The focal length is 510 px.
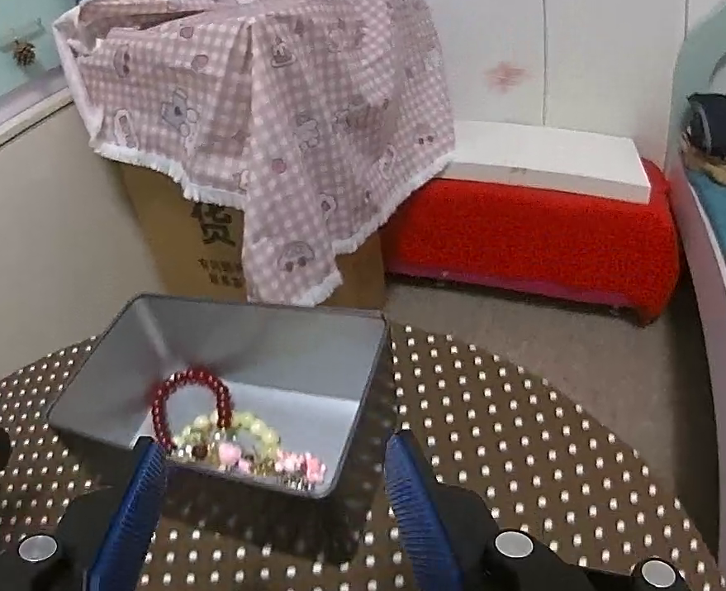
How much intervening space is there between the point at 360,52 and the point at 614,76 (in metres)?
0.75

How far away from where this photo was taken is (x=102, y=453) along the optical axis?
0.19m

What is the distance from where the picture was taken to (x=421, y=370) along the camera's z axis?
293 mm

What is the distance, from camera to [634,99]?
4.000 feet

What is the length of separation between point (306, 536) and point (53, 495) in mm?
163

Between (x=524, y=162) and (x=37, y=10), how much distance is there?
45.96 inches

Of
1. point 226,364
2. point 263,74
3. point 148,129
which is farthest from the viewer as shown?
point 148,129

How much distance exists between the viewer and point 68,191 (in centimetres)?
89.8

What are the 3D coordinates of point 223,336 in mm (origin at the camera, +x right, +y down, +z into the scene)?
(-75, 22, 267)

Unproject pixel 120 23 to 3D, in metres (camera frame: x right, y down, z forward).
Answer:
(-0.476, -0.583, 0.873)

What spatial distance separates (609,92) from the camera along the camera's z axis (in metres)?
1.24

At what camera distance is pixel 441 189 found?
4.004 feet

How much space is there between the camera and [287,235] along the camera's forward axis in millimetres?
826

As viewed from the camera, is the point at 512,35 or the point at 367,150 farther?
the point at 512,35

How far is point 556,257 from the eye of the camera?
122.3cm

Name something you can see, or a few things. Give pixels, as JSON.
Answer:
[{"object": "dark red bead bracelet", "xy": [189, 393]}]

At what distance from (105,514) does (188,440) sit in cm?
18.9

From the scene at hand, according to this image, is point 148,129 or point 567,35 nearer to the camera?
point 148,129
